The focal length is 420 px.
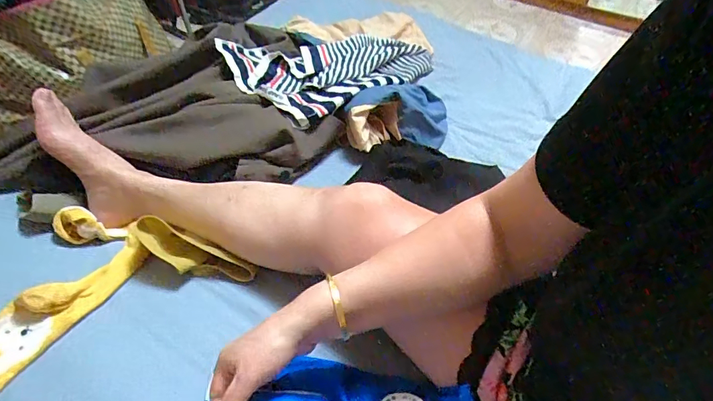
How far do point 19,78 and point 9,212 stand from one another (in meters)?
0.87

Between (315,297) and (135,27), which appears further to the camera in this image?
(135,27)

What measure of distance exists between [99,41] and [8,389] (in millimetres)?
1123

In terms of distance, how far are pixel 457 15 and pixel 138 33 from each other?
1.43m

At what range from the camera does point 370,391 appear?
489mm

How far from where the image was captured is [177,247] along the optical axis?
587mm

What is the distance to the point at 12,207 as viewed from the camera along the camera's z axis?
2.115 ft

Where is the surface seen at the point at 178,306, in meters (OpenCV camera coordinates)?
(-0.241, 0.143, 0.571)

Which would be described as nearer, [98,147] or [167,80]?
[98,147]

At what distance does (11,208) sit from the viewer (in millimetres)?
642

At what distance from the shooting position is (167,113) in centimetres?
70.0

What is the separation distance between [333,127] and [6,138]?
1.33 meters

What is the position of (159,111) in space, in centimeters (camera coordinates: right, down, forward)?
(-32.2, -14.5, 69.1)

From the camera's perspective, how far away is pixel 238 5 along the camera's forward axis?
2054 mm

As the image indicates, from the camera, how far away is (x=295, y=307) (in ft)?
1.34

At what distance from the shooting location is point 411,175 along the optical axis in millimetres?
753

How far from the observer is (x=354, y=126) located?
72.9 centimetres

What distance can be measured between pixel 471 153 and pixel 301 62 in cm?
38.4

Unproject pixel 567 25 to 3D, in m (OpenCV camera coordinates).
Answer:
(1.075, -0.890, 2.154)

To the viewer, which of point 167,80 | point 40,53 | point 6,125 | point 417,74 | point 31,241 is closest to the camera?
point 31,241

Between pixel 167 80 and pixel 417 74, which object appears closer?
pixel 167 80

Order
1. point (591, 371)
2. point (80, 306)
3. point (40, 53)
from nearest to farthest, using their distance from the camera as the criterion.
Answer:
point (591, 371), point (80, 306), point (40, 53)

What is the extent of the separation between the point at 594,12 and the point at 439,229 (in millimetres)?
2474
